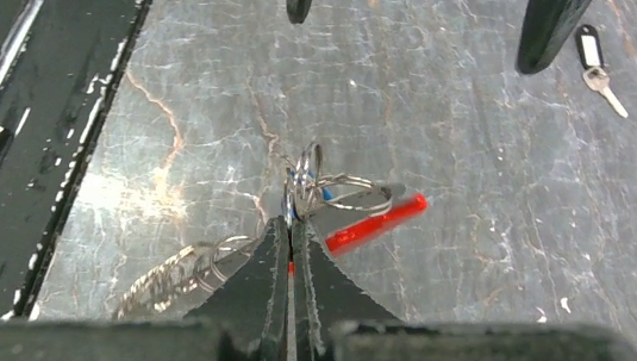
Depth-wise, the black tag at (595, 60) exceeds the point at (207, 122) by 12.5cm.
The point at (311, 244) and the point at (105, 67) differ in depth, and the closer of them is the point at (311, 244).
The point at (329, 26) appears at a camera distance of 40.8cm.
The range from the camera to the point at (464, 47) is 44.2cm.
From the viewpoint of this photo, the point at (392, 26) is 42.7cm away.
